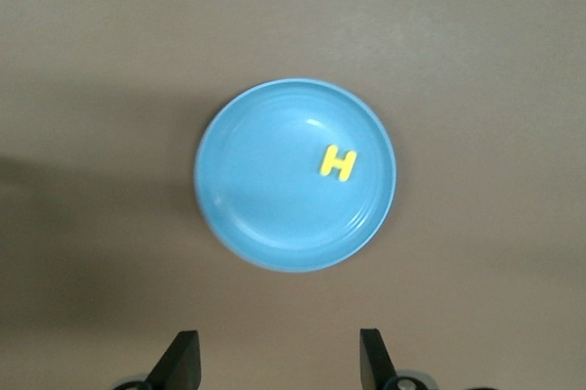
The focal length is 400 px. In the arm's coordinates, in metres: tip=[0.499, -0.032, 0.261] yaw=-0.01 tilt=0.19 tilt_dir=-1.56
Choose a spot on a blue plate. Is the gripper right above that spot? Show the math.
Blue plate: pixel (295, 169)
Going straight down, the gripper lands at: (291, 181)
Offset right in the image ≈ 0.005 m
Offset up in the image ≈ 0.013 m
Image right, in the arm's axes = (cos(yaw), sin(yaw)) = (cos(-0.01), sin(-0.01)) = (1.000, -0.010)
Image up, in the arm's axes = (-sin(yaw), cos(yaw)) = (0.010, 1.000)
Move = offset right × image right + offset up × image up = 0.005 × (1.000, -0.010) + 0.013 × (0.010, 1.000) = (0.005, 0.013) m
Target = tip + move = (0.499, -0.032) + (0.005, 0.013) = (0.504, -0.019) m
Distance to move = √(0.005² + 0.013²) = 0.014 m
Lined up (within 0.02 m)? 0.014 < 0.02, so yes
